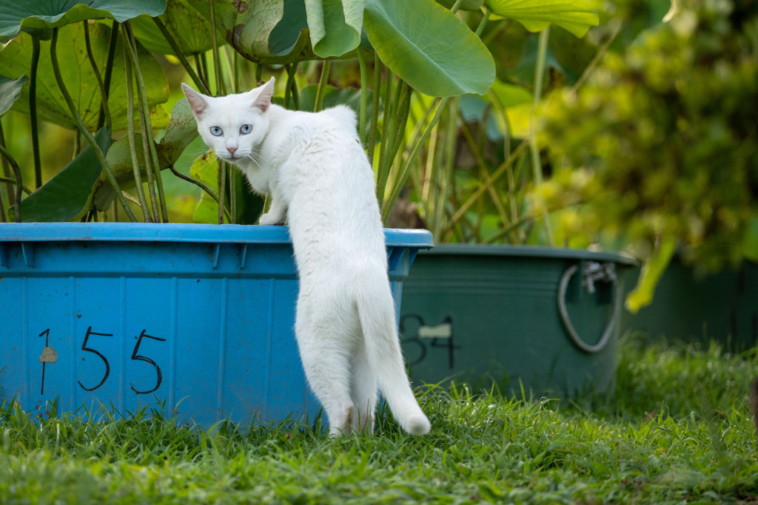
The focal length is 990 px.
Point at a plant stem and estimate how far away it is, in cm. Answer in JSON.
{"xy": [534, 128], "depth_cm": 242.4}
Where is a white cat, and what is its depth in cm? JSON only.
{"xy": [324, 248], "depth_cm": 156.4}
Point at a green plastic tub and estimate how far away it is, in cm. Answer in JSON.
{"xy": [514, 317], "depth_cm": 225.6}
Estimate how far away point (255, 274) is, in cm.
165.2
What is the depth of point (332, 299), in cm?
154.8
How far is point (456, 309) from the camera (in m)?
2.259
